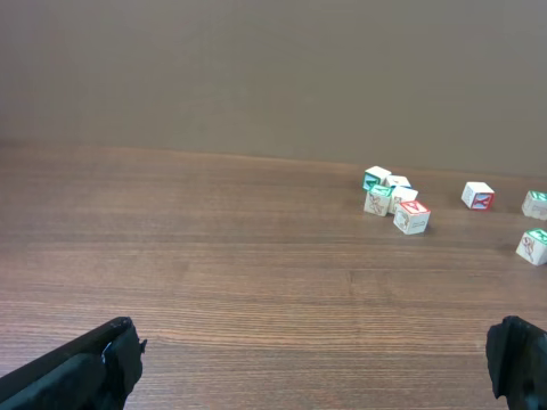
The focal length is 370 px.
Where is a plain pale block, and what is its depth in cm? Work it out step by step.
Position in the image: (538, 246)
Endpoints: (530, 262), (545, 231)
Size in pixels = sqrt((545 - 530)**2 + (262 - 231)**2) = 34 px
Real size ~ 4.0 cm
Distance from the camera = focal length * real size / size in pixels = 370 * 4.0 / 34 = 43.5 cm
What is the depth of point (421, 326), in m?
0.326
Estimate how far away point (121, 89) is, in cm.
55.4
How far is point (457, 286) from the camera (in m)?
0.378
